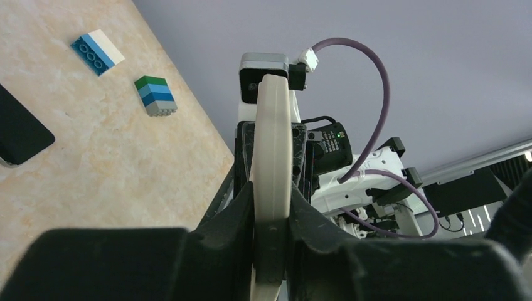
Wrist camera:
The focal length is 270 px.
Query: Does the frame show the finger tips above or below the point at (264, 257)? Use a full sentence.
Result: The finger tips appear above the point at (264, 257) in the frame.
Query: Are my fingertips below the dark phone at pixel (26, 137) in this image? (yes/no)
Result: Yes.
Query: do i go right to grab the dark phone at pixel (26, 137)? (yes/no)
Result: No.
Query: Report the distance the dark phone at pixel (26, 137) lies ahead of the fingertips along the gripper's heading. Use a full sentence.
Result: The dark phone at pixel (26, 137) lies ahead of the gripper tips, along the gripper axis, by 6.0 in.
